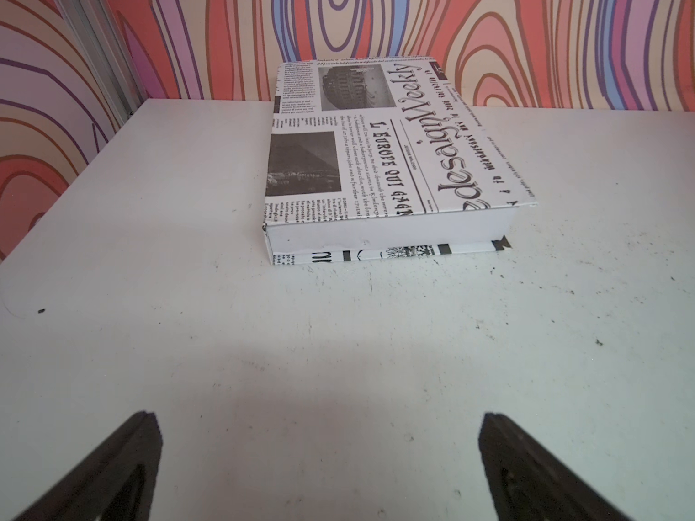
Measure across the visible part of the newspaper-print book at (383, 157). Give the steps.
True span ≈ 17.8 cm
Endpoints: (268, 164), (501, 150)
Span in the image = √((501 − 268)² + (164 − 150)²) = 233 px
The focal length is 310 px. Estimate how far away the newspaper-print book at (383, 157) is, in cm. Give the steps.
Distance from the camera = focal length × true span ÷ span in the image = 310 × 17.8 ÷ 233 = 23.7 cm
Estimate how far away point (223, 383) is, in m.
0.172
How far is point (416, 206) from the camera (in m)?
0.197
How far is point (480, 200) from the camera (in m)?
0.201
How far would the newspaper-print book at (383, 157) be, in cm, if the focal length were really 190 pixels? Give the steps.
Distance from the camera = focal length × true span ÷ span in the image = 190 × 17.8 ÷ 233 = 14.5 cm
